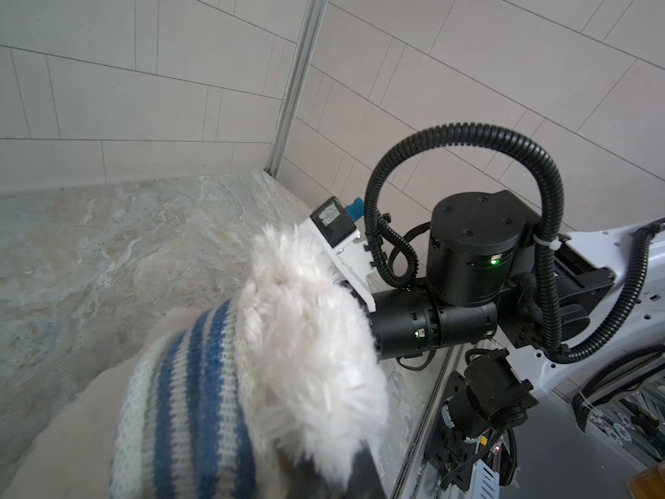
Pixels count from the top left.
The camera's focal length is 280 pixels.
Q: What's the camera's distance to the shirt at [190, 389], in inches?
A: About 3.1 in from the camera.
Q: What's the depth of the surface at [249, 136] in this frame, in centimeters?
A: It's 81.3 cm away.
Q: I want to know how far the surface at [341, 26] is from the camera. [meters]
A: Approximately 0.726 m.
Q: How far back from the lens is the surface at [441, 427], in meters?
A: Roughly 0.438 m from the viewpoint.
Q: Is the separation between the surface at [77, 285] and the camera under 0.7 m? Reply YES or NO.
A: YES.
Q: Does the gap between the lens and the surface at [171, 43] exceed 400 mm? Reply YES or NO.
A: YES.
